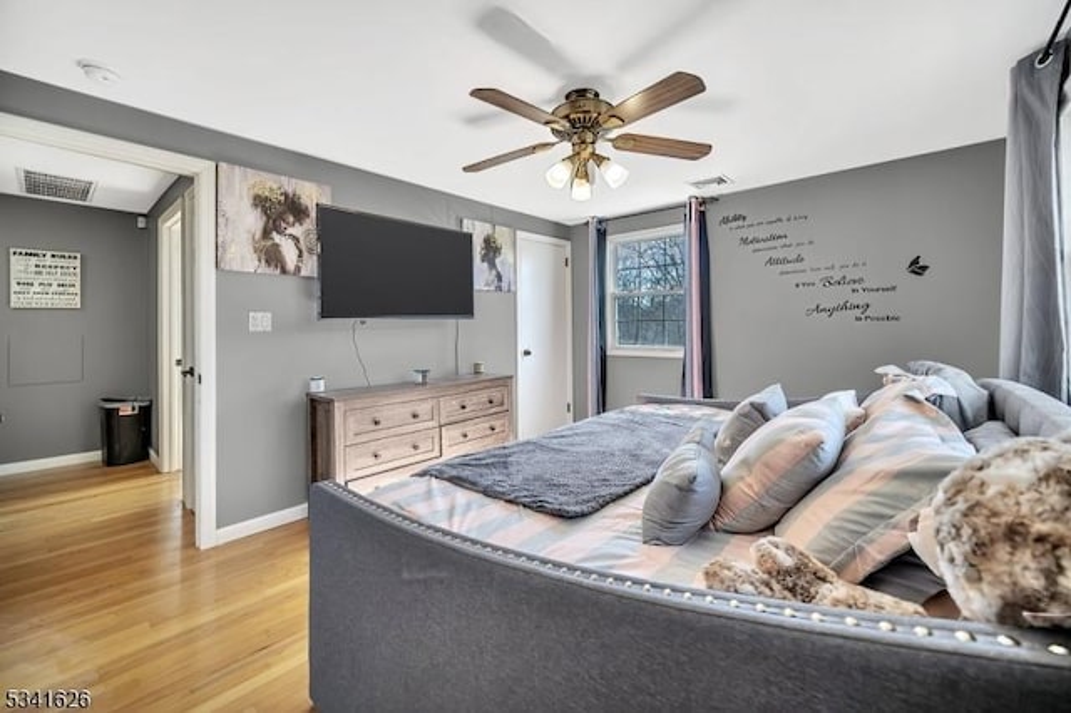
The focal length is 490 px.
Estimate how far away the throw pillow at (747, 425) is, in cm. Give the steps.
Opposite edges: (715, 449), (783, 389)
Real span ≈ 31.1 cm
Span in the image = sqrt((783 - 715)^2 + (449 - 389)^2) = 91 px
Distance = focal length * real span / span in the image = 490 * 31.1 / 91 = 167.5 cm
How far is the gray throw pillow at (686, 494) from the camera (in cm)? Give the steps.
Opposite edges: (706, 447), (660, 545)
Real span ≈ 27.6 cm
Span in the image = sqrt((706 - 660)^2 + (545 - 447)^2) = 108 px
Distance = focal length * real span / span in the image = 490 * 27.6 / 108 = 125.2 cm
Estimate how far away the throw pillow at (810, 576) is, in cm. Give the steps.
Opposite edges: (702, 580), (927, 612)
Real span ≈ 38.0 cm
Span in the image = sqrt((927 - 702)^2 + (612 - 580)^2) = 227 px
Distance = focal length * real span / span in the image = 490 * 38.0 / 227 = 82.0 cm
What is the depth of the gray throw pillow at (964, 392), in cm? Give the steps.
Opposite edges: (916, 360), (981, 424)
Real span ≈ 32.9 cm
Span in the image = sqrt((981 - 916)^2 + (424 - 360)^2) = 91 px
Distance = focal length * real span / span in the image = 490 * 32.9 / 91 = 177.2 cm
